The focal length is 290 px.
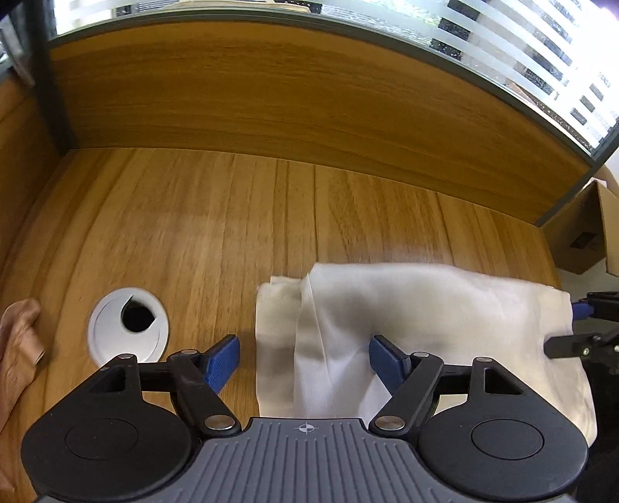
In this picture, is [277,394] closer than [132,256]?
Yes

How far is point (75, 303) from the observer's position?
14.7 cm

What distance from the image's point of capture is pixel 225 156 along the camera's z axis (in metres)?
0.23

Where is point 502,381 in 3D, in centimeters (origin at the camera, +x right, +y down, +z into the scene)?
(6.0, 3.6, 7.2)

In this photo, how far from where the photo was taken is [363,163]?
0.25 meters

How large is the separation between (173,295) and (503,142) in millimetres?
301

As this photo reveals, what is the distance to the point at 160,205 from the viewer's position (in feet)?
0.65

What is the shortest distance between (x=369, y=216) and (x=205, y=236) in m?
0.13

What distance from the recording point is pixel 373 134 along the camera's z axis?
22.5 cm

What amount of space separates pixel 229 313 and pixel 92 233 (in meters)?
0.13

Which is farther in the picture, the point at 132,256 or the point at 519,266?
the point at 519,266

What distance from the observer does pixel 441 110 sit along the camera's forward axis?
19.8cm

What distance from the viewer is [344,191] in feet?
0.79

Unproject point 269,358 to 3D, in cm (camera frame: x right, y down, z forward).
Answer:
(-2.3, 5.1, 15.8)

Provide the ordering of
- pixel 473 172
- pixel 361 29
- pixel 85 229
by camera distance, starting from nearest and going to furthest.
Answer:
1. pixel 361 29
2. pixel 85 229
3. pixel 473 172

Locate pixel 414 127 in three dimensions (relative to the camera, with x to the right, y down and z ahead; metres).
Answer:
(0.087, -0.117, 0.216)

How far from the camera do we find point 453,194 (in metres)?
0.27

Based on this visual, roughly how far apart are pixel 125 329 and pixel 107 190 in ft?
0.41

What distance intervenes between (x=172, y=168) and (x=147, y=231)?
6.6 centimetres

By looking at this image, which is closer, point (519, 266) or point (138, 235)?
point (138, 235)

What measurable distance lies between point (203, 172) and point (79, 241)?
116 millimetres

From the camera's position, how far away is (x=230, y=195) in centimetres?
21.4

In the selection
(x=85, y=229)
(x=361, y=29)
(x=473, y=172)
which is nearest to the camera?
(x=361, y=29)
